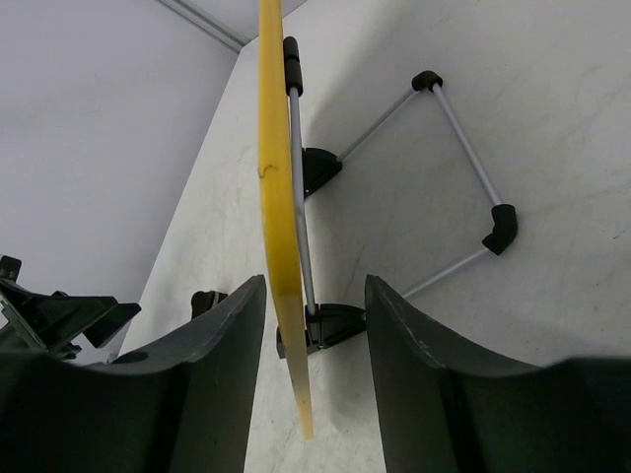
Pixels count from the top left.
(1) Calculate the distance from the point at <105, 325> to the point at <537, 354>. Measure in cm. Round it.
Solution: 51 cm
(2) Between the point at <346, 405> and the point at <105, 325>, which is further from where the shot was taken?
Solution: the point at <105, 325>
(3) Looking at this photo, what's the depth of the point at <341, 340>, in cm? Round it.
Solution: 27 cm
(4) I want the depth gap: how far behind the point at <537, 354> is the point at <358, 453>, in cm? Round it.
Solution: 6 cm
